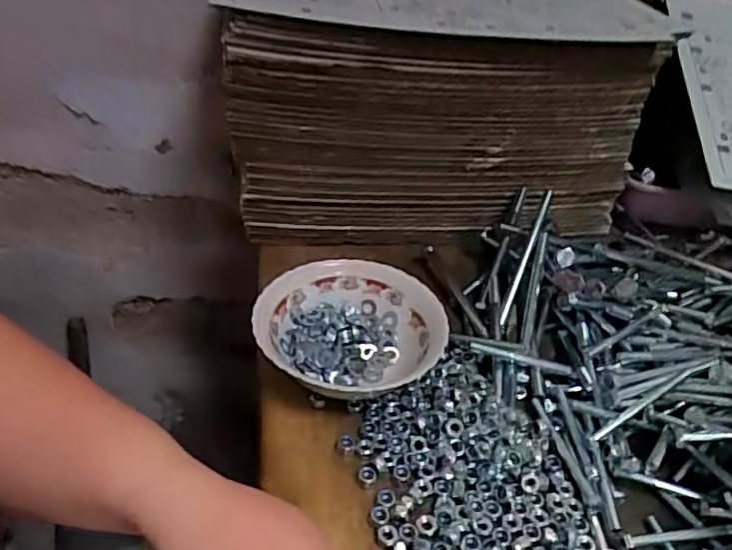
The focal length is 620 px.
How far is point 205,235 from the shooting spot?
2.866 ft

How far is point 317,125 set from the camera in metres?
0.557

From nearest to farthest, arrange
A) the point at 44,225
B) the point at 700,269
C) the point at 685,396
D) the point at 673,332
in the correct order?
the point at 685,396 < the point at 673,332 < the point at 700,269 < the point at 44,225

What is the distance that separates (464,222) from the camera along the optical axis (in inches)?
25.99

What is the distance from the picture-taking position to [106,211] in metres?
0.850

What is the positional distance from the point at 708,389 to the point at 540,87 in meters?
0.302

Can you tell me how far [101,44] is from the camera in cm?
73.4

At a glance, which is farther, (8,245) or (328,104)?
(8,245)

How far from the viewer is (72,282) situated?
90.8 cm

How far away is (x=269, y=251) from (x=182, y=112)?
9.78 inches

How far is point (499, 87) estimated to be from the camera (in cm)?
57.3

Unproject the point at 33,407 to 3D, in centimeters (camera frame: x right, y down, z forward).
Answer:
(-15.9, 6.3, 29.7)

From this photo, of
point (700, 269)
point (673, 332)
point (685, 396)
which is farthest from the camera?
point (700, 269)

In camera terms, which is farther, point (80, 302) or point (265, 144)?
point (80, 302)

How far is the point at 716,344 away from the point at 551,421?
0.533 ft

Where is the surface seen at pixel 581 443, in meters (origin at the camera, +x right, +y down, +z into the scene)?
(0.159, 0.124, 0.458)

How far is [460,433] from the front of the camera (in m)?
0.441

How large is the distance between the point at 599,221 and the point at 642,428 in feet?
0.952

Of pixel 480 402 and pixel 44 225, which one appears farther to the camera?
pixel 44 225

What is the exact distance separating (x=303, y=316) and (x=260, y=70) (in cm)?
20.5

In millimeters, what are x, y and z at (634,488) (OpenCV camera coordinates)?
(189, 150, 435)

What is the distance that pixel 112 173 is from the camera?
827 millimetres

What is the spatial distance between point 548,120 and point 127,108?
0.516m
